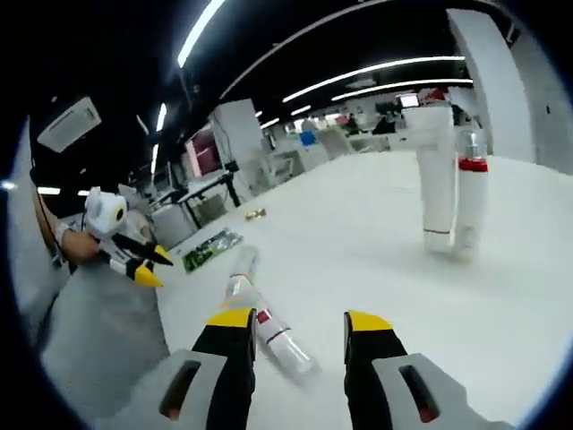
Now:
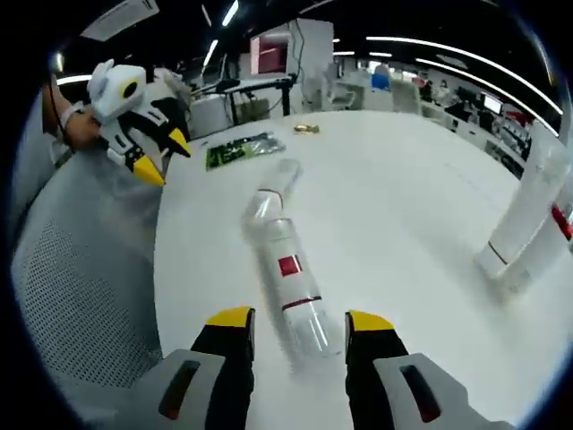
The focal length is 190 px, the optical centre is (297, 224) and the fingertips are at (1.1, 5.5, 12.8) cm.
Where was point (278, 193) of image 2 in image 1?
[245, 276]
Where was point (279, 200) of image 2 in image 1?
[248, 281]
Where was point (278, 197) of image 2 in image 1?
[246, 279]
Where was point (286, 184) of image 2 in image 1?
[248, 266]
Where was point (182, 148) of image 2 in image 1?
[165, 259]
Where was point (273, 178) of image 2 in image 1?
[239, 265]
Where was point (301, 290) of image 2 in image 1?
[275, 328]
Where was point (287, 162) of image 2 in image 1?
[247, 250]
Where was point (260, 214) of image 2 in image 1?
[236, 293]
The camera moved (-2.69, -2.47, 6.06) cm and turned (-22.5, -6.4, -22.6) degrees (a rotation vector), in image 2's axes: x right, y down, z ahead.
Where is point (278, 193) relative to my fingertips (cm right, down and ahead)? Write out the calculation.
In image 1: (245, 276)
Lens distortion: too large to triangulate
Depth by eye ≈ 20.0 cm
Right of the camera = (x - centre x) * depth / focal length = (278 - 297) * 20.0 / 190 = -2.0 cm
Down from the camera = (y - centre y) * depth / focal length = (193 - 224) * 20.0 / 190 = -3.3 cm
From the fingertips = (right, down, depth) - fingertips = (-2.0, -3.3, 20.0) - (1.1, 5.5, 12.8) = (-3.1, -8.8, 7.2) cm
Is that point where the fingertips would close? no
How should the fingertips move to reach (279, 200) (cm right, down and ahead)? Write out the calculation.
In image 1: (248, 281)
Lens distortion: too large to triangulate
Depth by eye ≈ 20.2 cm
Right of the camera = (x - centre x) * depth / focal length = (279 - 297) * 20.2 / 190 = -1.9 cm
Down from the camera = (y - centre y) * depth / focal length = (200 - 224) * 20.2 / 190 = -2.6 cm
From the fingertips = (right, down, depth) - fingertips = (-1.9, -2.6, 20.2) - (1.1, 5.5, 12.8) = (-3.0, -8.1, 7.4) cm
Is that point where the fingertips would close? no
